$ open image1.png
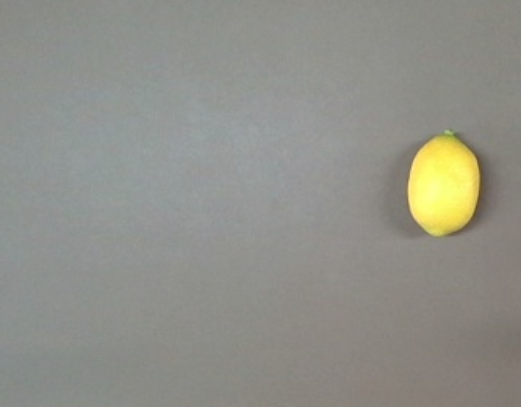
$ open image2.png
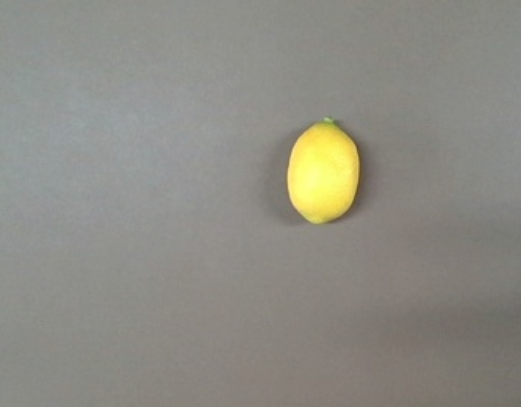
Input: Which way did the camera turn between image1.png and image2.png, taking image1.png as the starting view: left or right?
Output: Right
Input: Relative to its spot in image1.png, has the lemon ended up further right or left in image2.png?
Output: Left
